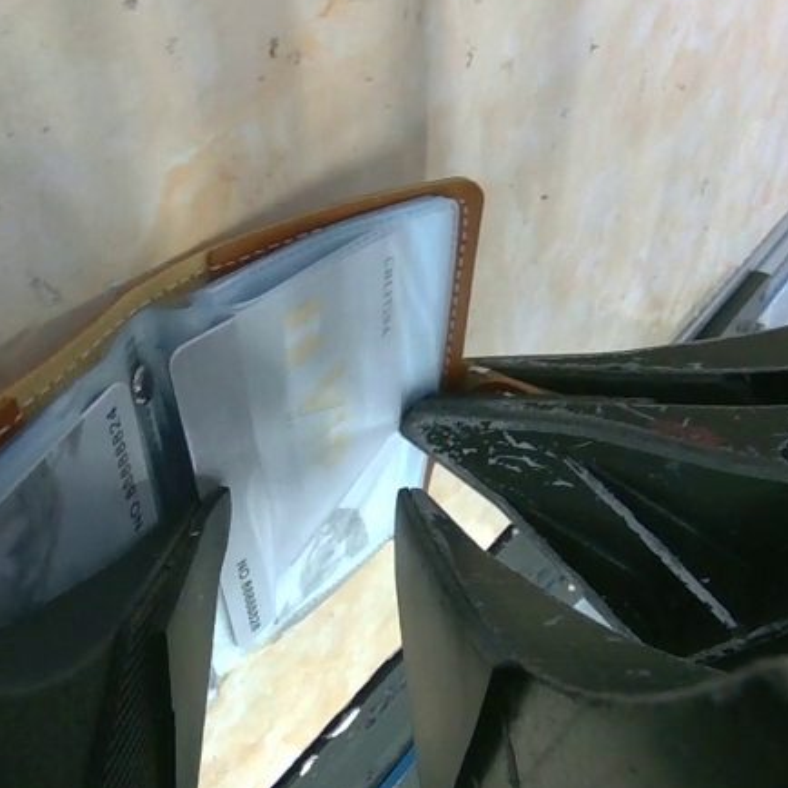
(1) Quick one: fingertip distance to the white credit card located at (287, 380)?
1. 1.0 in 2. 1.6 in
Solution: 1. 1.0 in
